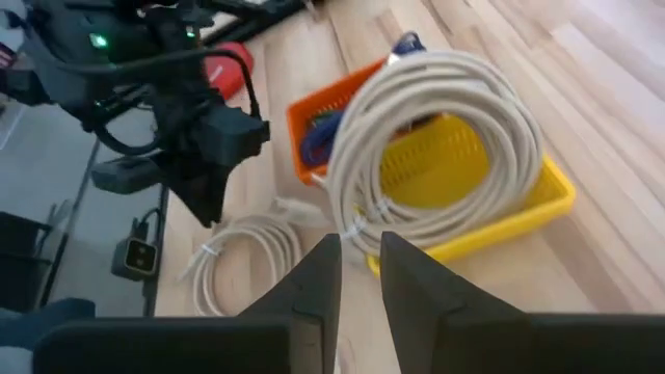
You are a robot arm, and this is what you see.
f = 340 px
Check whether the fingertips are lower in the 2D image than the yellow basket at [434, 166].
Yes.
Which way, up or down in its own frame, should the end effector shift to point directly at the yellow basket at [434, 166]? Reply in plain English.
Move the gripper down.
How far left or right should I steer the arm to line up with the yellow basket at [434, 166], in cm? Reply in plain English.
About 9.7 centimetres to the right, I think.
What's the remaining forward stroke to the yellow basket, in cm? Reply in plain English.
23.9 centimetres forward.
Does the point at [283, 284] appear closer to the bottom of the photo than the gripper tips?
Yes.
